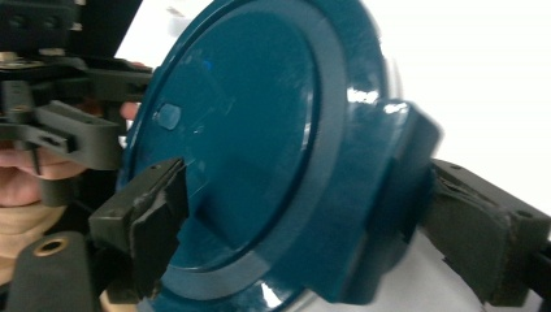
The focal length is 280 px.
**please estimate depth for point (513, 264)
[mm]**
60mm.

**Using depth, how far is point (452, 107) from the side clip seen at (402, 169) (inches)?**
2.9in.

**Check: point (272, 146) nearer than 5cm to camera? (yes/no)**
No.

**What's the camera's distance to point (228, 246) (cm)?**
10.0cm.

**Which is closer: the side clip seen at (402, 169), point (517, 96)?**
The side clip seen at (402, 169).

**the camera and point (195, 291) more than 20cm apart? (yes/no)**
No.

